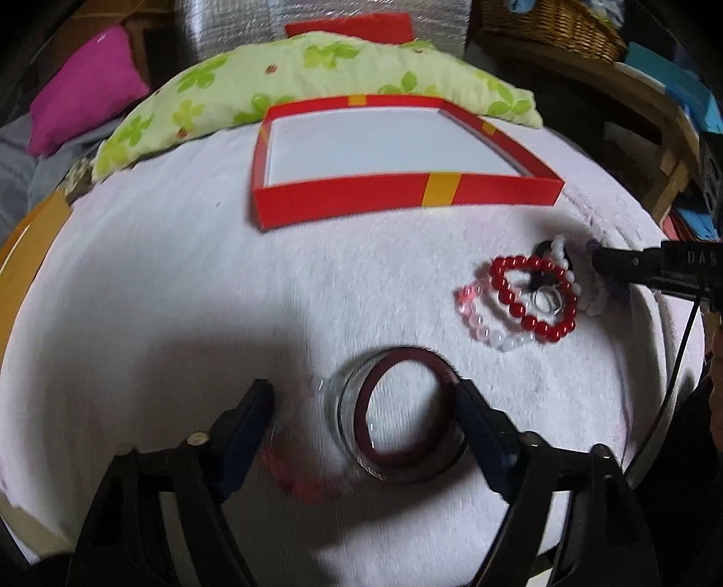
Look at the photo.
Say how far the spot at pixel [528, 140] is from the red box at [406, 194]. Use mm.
369
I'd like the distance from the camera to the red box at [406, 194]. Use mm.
175
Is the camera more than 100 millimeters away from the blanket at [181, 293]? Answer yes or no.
yes
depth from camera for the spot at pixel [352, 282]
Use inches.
5.9
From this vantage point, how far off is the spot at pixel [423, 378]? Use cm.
12.1
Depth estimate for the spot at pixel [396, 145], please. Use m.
0.246
